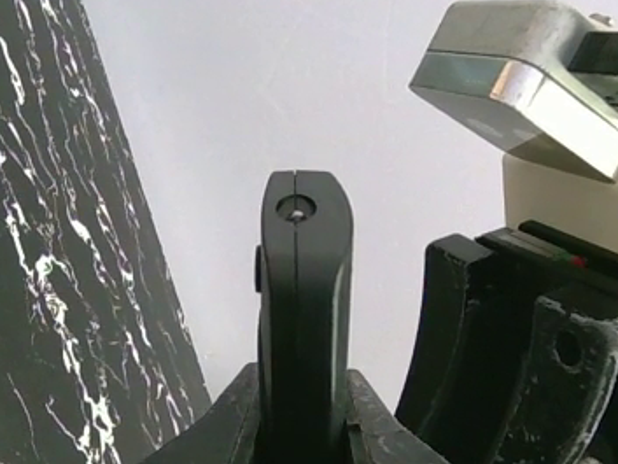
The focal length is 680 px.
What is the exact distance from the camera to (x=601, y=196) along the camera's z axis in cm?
16.0

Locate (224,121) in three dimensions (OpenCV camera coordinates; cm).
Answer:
(-9.5, -12.4, 79.0)

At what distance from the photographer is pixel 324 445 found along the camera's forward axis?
0.317 feet

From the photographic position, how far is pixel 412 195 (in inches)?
30.33

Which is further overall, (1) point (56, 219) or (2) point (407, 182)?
(2) point (407, 182)

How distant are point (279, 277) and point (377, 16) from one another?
72.6 centimetres

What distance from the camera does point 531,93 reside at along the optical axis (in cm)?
13.6

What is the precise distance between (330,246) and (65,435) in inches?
15.61

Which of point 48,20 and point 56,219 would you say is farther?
point 48,20

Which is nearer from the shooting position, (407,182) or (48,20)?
(48,20)

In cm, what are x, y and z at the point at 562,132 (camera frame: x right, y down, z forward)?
(5.2, -2.0, 14.2)

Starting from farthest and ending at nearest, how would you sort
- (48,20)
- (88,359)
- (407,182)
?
1. (407,182)
2. (48,20)
3. (88,359)

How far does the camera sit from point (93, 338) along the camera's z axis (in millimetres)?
511

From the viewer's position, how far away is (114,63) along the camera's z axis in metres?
0.786

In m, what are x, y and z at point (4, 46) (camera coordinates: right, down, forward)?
(-0.229, -0.139, 0.525)

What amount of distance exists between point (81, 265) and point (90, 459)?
6.05 inches

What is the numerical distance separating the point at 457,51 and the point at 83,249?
0.445m

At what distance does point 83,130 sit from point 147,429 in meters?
0.272

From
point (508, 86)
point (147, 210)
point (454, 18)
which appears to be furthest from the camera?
point (147, 210)

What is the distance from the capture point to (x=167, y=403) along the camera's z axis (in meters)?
0.611

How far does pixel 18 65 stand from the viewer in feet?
1.771

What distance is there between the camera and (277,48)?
2.567 ft

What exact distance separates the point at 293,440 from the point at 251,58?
0.727 m
